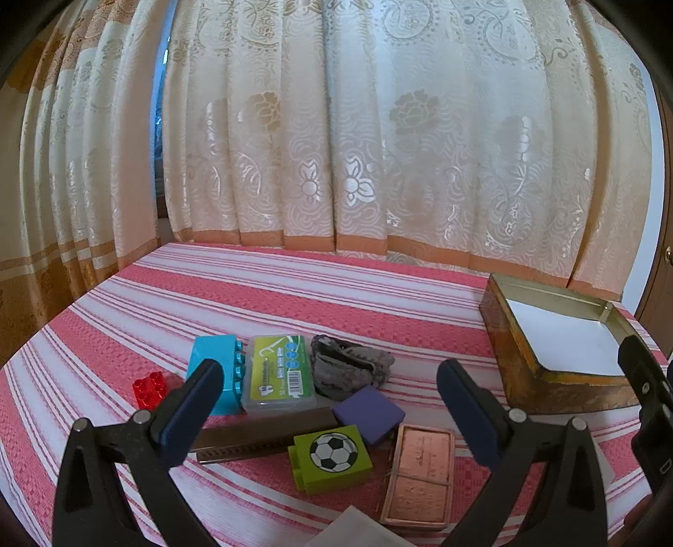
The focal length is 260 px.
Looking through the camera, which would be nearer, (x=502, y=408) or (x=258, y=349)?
(x=502, y=408)

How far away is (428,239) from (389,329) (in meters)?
0.22

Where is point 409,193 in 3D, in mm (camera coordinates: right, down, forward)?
(138, -160, 402)

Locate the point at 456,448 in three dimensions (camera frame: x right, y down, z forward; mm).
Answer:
(94, 119, 146)

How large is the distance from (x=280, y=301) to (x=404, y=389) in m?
0.18

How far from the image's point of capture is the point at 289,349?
0.21m

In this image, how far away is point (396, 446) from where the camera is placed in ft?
0.45

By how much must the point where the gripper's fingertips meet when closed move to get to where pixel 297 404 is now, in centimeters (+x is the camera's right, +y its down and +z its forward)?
(-2.1, 4.5, 3.0)

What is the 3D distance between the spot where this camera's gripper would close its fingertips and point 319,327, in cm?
14.6

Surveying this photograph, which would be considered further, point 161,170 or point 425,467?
point 161,170

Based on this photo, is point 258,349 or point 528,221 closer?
point 258,349

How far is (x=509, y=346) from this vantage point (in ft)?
0.67

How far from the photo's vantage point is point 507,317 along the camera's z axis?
21.8 centimetres

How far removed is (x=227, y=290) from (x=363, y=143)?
0.29 meters

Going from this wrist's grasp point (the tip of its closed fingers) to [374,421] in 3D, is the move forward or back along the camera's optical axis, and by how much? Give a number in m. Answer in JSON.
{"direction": "forward", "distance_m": 0.024}

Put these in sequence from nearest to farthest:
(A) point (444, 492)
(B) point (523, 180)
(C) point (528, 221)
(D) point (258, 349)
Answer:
1. (A) point (444, 492)
2. (D) point (258, 349)
3. (B) point (523, 180)
4. (C) point (528, 221)

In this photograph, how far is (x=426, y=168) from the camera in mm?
367

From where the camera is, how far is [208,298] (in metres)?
0.32

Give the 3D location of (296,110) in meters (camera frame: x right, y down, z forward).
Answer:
(-0.052, -0.281, 0.336)

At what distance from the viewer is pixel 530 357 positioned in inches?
6.34

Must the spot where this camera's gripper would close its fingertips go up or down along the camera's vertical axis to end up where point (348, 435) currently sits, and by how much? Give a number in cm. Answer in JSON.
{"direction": "down", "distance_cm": 5.2}

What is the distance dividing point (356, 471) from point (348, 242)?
379mm

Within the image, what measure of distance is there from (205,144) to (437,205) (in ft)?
1.44

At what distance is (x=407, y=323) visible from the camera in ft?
0.94

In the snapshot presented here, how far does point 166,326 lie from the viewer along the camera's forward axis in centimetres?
25.8

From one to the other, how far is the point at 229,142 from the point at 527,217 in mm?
553

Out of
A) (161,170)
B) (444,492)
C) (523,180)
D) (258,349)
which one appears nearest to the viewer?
(444,492)
